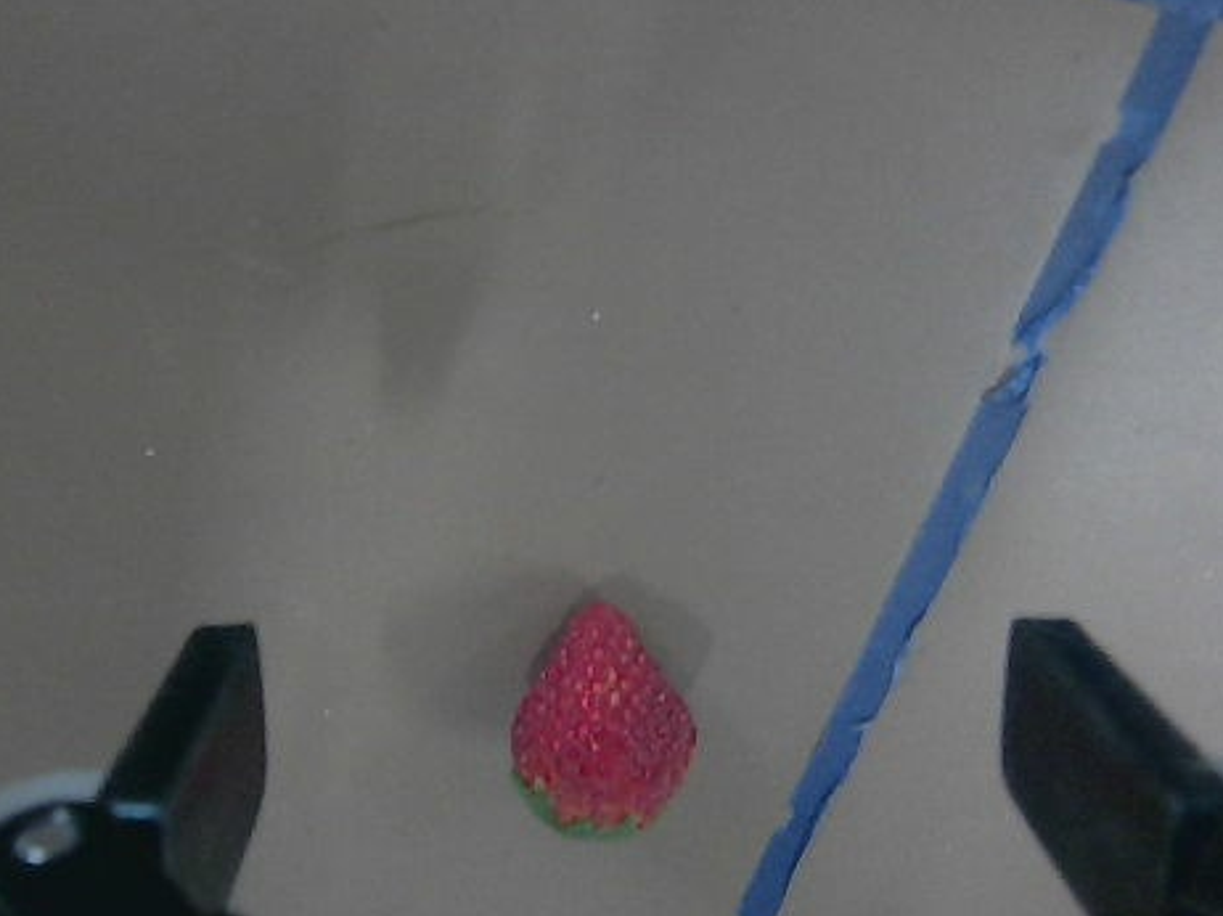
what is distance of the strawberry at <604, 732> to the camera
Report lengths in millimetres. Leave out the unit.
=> 209
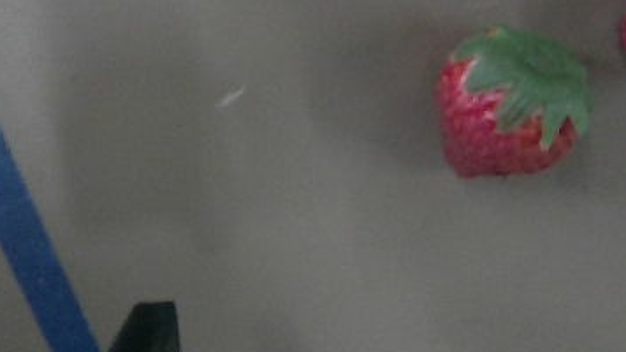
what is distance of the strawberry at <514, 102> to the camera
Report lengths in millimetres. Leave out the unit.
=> 161
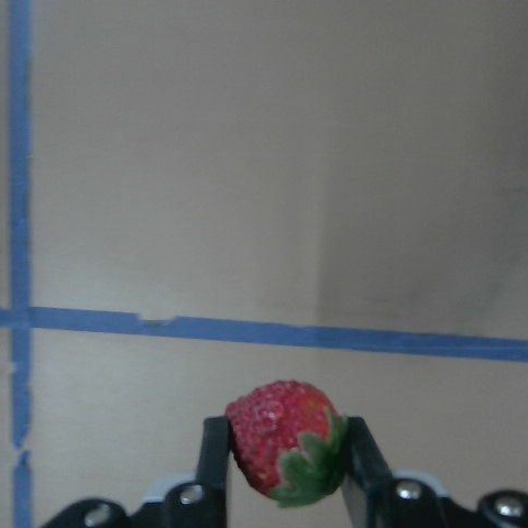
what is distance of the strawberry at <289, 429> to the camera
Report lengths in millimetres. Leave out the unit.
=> 134
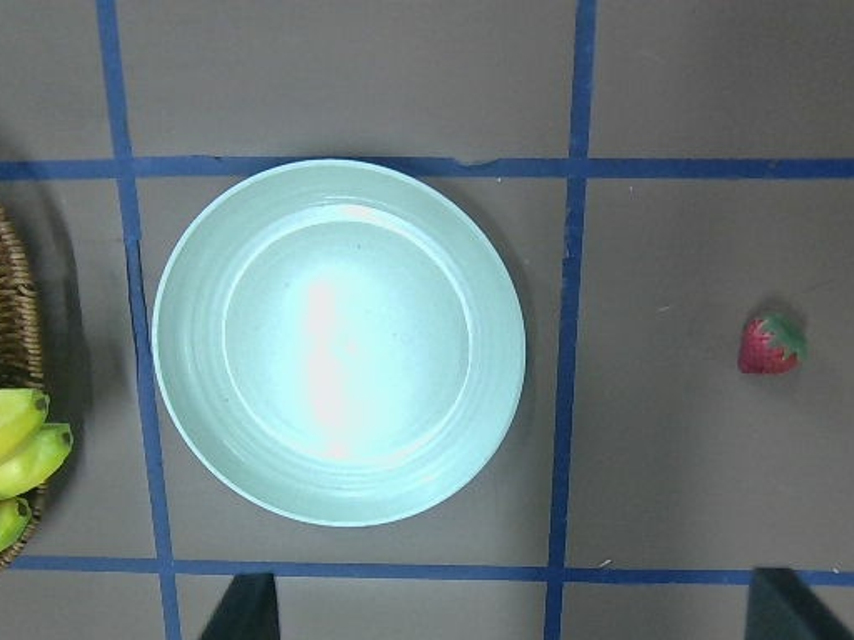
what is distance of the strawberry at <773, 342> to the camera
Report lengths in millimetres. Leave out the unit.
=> 397
